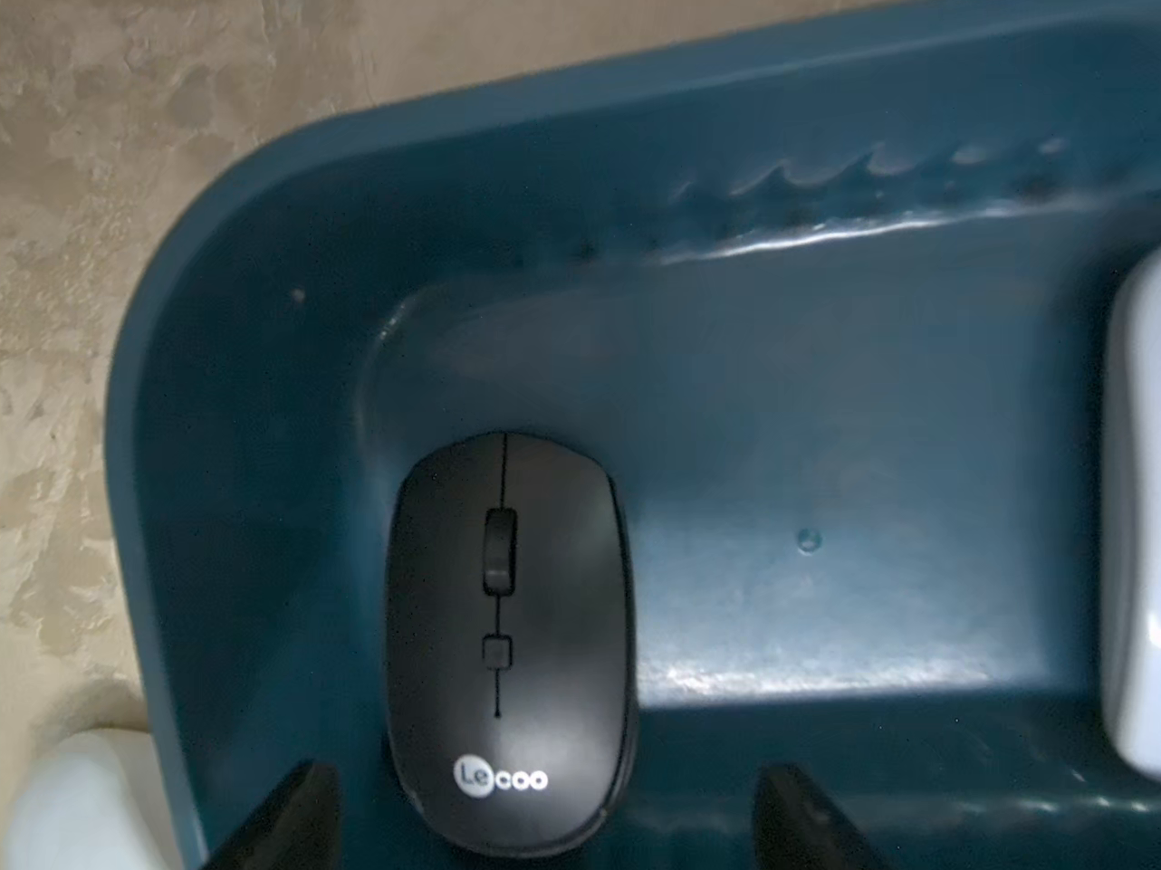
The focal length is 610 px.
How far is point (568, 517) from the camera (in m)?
0.128
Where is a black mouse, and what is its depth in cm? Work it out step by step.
Pixel: (511, 623)
Opposite edges: (385, 651), (632, 639)
Size in pixels = √((632 − 385)² + (651 − 639)²) = 247 px
Actual size ≈ 5.2 cm
Distance from the camera = focal length × actual size ÷ size in pixels = 610 × 5.2 ÷ 247 = 12.8 cm
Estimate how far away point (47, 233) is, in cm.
15.3
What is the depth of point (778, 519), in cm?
13.9
